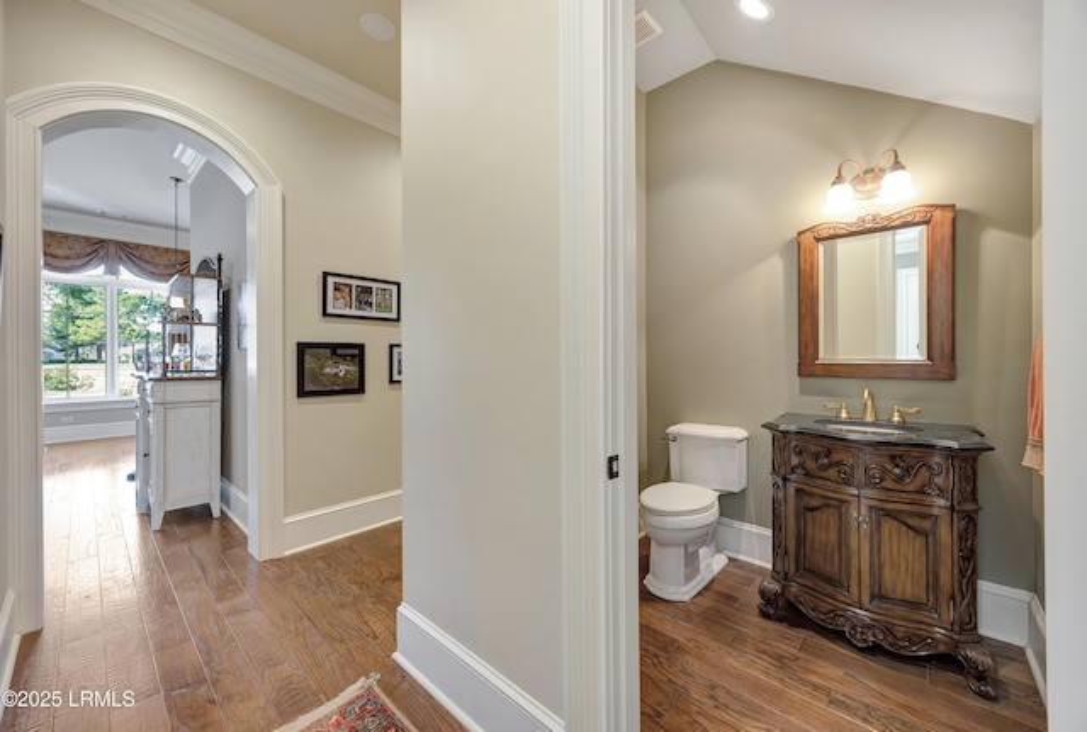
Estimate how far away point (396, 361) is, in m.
3.328
